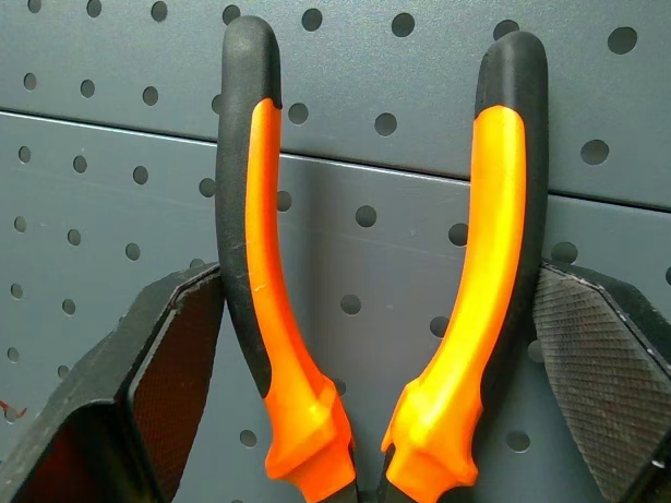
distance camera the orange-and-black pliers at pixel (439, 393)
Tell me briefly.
It's about 83 mm away.
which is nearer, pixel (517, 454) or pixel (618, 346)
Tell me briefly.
Closer: pixel (618, 346)
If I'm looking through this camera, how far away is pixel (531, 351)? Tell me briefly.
I'd say 105 mm.
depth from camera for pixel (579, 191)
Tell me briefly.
102 mm.
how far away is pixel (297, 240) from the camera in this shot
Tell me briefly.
122 mm from the camera.
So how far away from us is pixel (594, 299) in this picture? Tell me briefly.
The camera is 72 mm from pixel (594, 299).
